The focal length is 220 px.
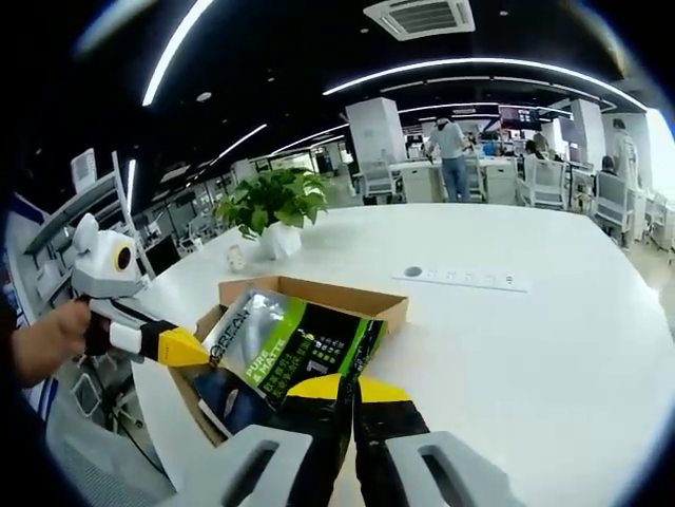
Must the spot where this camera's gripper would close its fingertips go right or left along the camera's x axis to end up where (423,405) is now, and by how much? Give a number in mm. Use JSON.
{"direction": "right", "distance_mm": 77}

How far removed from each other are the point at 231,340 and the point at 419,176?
3164mm

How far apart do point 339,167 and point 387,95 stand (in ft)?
8.011

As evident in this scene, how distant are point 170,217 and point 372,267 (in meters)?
6.714

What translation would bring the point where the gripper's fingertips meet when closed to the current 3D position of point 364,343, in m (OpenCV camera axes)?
(-0.001, -0.012, 0.003)

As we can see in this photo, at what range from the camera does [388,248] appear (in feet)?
1.987

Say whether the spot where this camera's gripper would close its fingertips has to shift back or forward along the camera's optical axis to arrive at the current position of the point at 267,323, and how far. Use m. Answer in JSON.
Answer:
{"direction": "forward", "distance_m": 0.038}

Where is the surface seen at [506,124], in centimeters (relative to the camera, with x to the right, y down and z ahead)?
(216.3, -202.5, 193.9)

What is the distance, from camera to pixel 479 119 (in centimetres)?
416.6

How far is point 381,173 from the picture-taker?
308.9 centimetres

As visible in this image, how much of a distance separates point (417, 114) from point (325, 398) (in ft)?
22.818

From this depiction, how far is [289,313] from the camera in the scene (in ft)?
0.542

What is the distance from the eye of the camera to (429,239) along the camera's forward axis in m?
0.601

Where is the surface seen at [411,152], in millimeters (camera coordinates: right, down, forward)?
(1599, -3004, 4840)

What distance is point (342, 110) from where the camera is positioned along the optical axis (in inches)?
183.91

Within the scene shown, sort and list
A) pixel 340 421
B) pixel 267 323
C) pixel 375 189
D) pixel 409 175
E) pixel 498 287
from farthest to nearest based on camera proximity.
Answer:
pixel 375 189 → pixel 409 175 → pixel 498 287 → pixel 267 323 → pixel 340 421

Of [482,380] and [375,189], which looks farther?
[375,189]

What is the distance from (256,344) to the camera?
0.516 feet

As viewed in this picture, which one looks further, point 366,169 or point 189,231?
point 189,231

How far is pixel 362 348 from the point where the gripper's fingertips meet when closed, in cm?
1.0

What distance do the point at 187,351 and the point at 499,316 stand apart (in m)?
0.408

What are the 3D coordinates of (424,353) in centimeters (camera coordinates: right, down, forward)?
(10.8, 11.3, 28.6)

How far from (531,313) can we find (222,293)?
0.552 metres

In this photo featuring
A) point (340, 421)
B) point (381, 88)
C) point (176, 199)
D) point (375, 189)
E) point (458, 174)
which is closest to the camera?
point (340, 421)

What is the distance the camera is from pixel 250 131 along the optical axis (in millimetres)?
4228

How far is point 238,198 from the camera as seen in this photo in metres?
0.529

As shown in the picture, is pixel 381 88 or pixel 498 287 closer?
pixel 498 287
